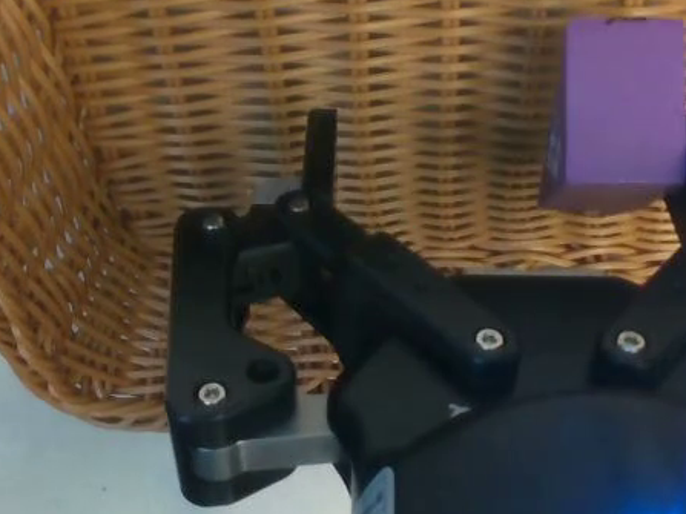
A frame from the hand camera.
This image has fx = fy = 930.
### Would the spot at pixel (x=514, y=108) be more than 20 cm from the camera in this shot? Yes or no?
Yes

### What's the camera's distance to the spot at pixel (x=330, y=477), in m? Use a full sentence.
Seen from the camera, the spot at pixel (x=330, y=477) lies at a depth of 0.420 m.

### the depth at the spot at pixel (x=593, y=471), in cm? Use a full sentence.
Relative to the camera, the spot at pixel (x=593, y=471) sits at a depth of 10.9 cm.

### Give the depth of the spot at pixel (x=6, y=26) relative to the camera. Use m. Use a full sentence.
From the lens, the spot at pixel (x=6, y=26) is about 0.252 m away.

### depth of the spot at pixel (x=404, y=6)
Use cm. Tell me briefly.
The spot at pixel (x=404, y=6) sits 26.1 cm from the camera.

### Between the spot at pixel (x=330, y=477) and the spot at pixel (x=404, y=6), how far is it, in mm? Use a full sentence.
The estimated distance from the spot at pixel (x=330, y=477) to the spot at pixel (x=404, y=6) is 233 mm.

